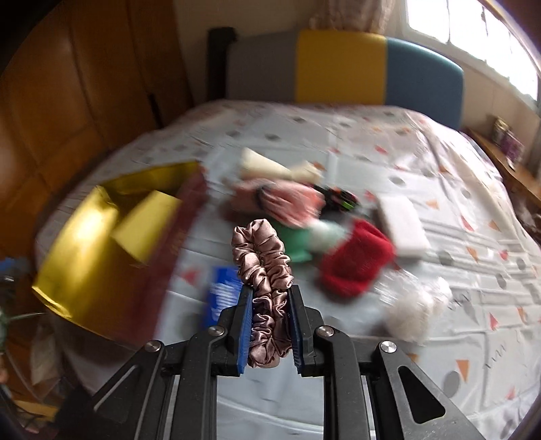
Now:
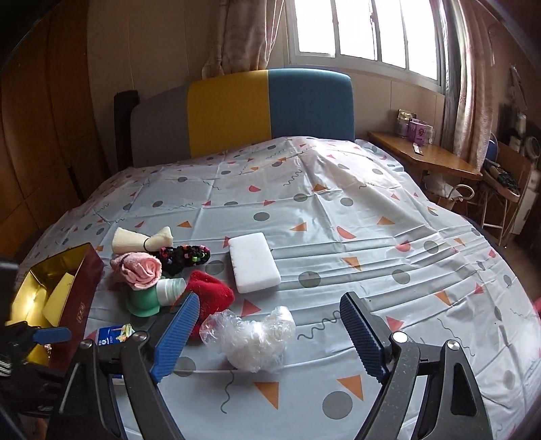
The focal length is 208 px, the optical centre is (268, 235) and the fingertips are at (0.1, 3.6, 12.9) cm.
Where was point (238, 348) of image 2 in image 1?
[410, 314]
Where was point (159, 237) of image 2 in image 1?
[305, 170]
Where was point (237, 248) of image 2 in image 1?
[390, 207]
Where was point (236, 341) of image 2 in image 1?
[414, 306]
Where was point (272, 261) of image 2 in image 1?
[421, 229]
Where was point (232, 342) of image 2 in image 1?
[411, 306]
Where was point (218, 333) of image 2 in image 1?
[398, 294]
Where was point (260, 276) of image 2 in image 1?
[412, 242]
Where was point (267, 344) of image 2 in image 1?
[432, 313]
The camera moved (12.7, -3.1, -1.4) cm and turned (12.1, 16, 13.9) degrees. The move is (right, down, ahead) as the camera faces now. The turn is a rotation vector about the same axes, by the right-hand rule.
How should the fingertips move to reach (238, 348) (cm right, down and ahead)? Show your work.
Match in image 1: (410, 314)
Lens distortion: too large to triangulate
Depth ≈ 16.9 cm
Right of the camera ≈ -2.8 cm
Down from the camera ≈ 10.3 cm
From the fingertips = (right, down, depth) − fingertips = (-2.8, 10.3, 16.9) − (0.1, 3.6, 12.9) = (-2.9, 6.7, 4.0) cm
Between the fingers? no
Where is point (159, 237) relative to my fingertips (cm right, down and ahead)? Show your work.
Match in image 1: (305, 170)
Lens distortion: too large to triangulate
Depth ≈ 29.3 cm
Right of the camera ≈ -17.0 cm
Down from the camera ≈ 0.2 cm
From the fingertips = (right, down, depth) − fingertips = (-17.0, 0.2, 29.3) − (0.1, 3.6, 12.9) = (-17.1, -3.4, 16.4) cm
Between the fingers? no
